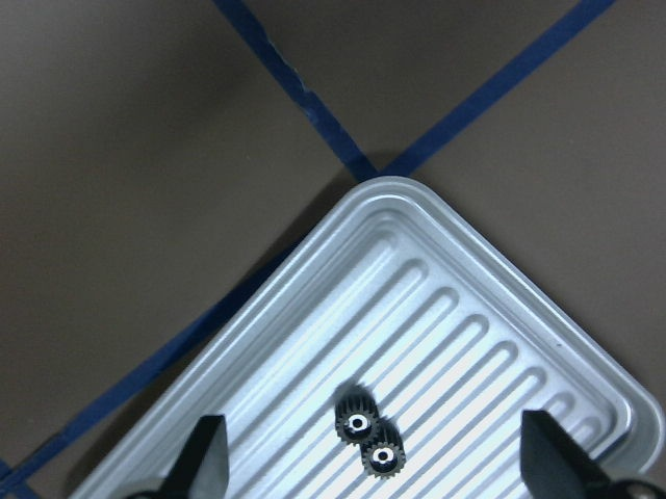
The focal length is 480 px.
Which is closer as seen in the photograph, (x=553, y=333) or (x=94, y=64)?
(x=94, y=64)

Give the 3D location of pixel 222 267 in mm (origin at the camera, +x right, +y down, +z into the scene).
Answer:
(-54, 9, 230)

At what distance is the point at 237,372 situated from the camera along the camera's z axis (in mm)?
238

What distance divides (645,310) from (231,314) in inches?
7.88

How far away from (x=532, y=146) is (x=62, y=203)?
21.7 centimetres

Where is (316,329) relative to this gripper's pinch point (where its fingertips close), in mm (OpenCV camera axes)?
(-21, -19, 74)

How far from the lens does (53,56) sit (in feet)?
0.70

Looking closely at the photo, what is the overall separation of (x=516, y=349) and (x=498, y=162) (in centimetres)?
9.1

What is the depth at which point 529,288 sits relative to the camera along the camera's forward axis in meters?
0.23

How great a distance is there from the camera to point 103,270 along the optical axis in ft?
0.76

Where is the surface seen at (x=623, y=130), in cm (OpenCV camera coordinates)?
(13.0, -5.4, 21.7)

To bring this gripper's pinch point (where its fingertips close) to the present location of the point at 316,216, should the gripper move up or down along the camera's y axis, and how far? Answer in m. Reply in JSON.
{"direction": "up", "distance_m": 0.073}

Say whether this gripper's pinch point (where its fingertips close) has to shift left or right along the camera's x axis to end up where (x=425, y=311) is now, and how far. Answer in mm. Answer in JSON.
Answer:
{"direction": "right", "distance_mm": 31}

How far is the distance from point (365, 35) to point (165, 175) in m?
0.11

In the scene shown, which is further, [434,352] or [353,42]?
[434,352]

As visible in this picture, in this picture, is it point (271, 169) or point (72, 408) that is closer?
point (271, 169)

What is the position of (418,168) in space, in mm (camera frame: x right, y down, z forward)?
(38, -37, 221)

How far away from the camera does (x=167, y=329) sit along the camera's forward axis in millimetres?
236

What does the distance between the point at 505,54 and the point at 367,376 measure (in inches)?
6.36

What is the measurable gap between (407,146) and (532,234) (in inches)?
2.83

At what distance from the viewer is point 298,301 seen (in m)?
0.23

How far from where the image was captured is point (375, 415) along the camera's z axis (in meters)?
0.23

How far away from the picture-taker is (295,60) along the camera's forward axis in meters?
0.21

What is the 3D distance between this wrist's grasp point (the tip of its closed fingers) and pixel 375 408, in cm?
8.0

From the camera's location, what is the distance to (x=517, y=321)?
0.767 feet
